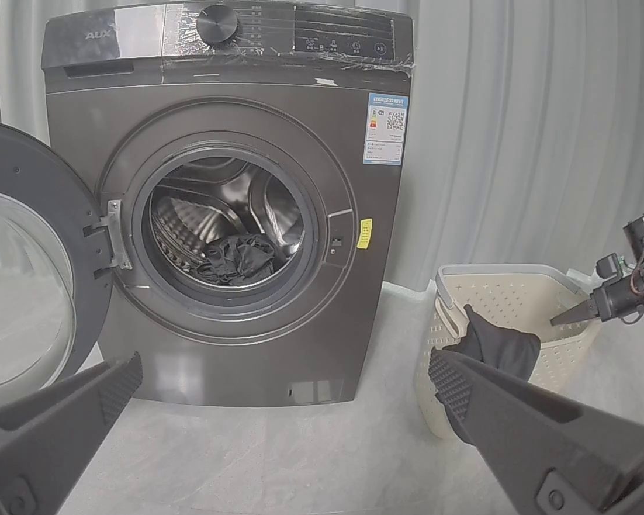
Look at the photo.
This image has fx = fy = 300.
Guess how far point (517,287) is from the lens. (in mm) approx. 776 millimetres
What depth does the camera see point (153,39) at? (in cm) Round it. approx. 31 centimetres
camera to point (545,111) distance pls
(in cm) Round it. approx. 95 centimetres
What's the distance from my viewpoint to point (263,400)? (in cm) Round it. approx. 71 centimetres
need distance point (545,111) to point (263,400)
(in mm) approx. 1360 millimetres
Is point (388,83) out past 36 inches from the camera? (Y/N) N
